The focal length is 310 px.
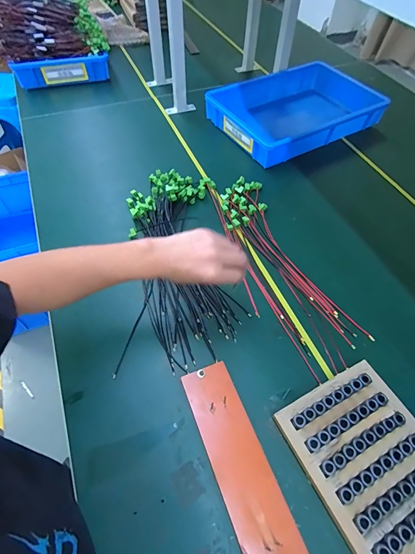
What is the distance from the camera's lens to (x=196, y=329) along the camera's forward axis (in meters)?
0.529

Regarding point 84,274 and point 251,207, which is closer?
point 84,274

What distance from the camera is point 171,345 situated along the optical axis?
511mm

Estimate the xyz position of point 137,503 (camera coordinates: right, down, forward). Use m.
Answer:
(-0.089, 0.286, 0.394)

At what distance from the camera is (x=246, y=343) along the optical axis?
20.38 inches

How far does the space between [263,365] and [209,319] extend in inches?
4.64

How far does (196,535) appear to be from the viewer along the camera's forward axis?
373 millimetres

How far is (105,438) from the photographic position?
434 mm

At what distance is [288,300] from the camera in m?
0.564

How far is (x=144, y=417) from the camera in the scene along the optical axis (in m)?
0.452

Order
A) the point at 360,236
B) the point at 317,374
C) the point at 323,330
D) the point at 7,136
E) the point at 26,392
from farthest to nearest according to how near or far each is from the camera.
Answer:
the point at 7,136 > the point at 26,392 > the point at 360,236 > the point at 323,330 > the point at 317,374

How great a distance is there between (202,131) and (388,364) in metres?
0.746

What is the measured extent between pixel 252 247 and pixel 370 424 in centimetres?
36.0

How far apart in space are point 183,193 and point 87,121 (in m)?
0.399

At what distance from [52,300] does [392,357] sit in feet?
1.724

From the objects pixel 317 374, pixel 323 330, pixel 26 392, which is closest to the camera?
pixel 317 374

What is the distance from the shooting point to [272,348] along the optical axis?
513 millimetres

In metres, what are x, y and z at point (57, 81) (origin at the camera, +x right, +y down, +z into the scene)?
(-0.459, -0.597, 0.969)

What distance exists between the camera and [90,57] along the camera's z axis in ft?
3.092

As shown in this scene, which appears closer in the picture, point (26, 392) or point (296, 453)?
point (296, 453)

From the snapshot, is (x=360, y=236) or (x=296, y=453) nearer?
(x=296, y=453)

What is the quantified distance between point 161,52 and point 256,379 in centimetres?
97.7

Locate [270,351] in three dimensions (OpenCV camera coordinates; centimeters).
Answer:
(10.4, 12.2, 51.0)
